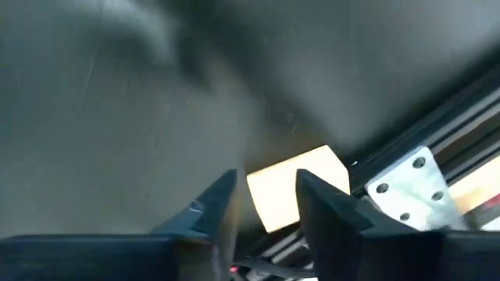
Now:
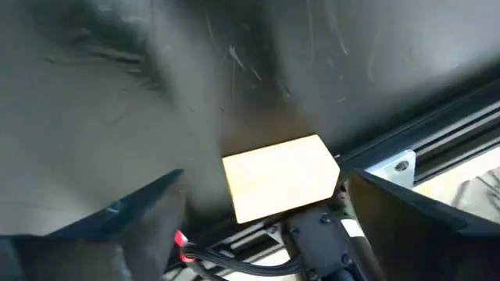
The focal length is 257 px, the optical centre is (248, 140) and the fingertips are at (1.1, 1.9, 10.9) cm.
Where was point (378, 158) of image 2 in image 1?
[394, 158]
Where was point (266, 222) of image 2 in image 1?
[298, 233]
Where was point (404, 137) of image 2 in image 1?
[416, 135]
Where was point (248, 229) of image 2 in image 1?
[284, 240]
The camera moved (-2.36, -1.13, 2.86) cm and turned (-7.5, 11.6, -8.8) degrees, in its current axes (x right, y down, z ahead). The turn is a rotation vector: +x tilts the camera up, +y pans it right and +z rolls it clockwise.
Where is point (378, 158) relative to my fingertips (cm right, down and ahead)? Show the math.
Match in image 1: (394, 158)
Lens distortion: small
Without the rotation = (394, 158) rotated by (7.5, -11.6, 8.8) degrees = (330, 141)
Shift in x = 330 - 378 = -48 px
Pixels from centre = 330 - 248 = 82 px
Depth = (focal length * move right - pixels from centre * move ahead) / shift = (257 * (-2.36) - 82 * 2.86) / (-48) = (-606.52 - 234.52) / (-48) = -841.04 / (-48) = 17.5 cm
Right of the camera = (x - centre x) * depth / focal length = (378 - 248) * 17.5 / 257 = 8.9 cm
Down from the camera = (y - centre y) * depth / focal length = (158 - 140) * 17.5 / 257 = 1.2 cm
From the fingertips = (right, down, depth) - fingertips = (8.9, 1.2, 17.5) - (1.1, 1.9, 10.9) = (7.8, -0.7, 6.6) cm
Would closing now pinch that exact spot? no
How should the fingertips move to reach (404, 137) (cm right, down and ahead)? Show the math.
Match in image 1: (416, 135)
Lens distortion: small
Without the rotation = (416, 135) rotated by (7.5, -11.6, 8.8) degrees = (352, 123)
Shift in x = 352 - 404 = -52 px
Pixels from centre = 352 - 248 = 104 px
Depth = (focal length * move right - pixels from centre * move ahead) / shift = (257 * (-2.36) - 104 * 2.86) / (-52) = (-606.52 - 297.44) / (-52) = -903.96 / (-52) = 17.4 cm
Right of the camera = (x - centre x) * depth / focal length = (404 - 248) * 17.4 / 257 = 10.6 cm
Down from the camera = (y - centre y) * depth / focal length = (137 - 140) * 17.4 / 257 = -0.2 cm
From the fingertips = (right, down, depth) - fingertips = (10.6, -0.2, 17.4) - (1.1, 1.9, 10.9) = (9.5, -2.1, 6.5) cm
Would closing now pinch that exact spot? no
